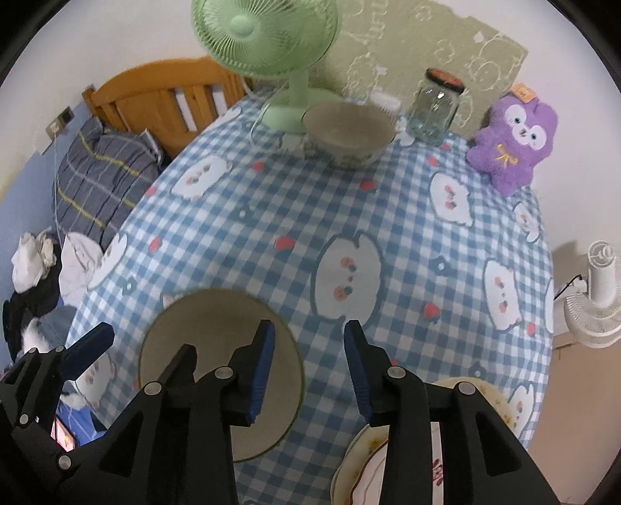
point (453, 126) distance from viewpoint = 37.7 cm
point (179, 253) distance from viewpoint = 27.5 cm
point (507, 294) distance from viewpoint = 25.2 cm
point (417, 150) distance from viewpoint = 35.5 cm
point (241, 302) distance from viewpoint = 16.5 cm
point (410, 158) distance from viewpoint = 34.3 cm
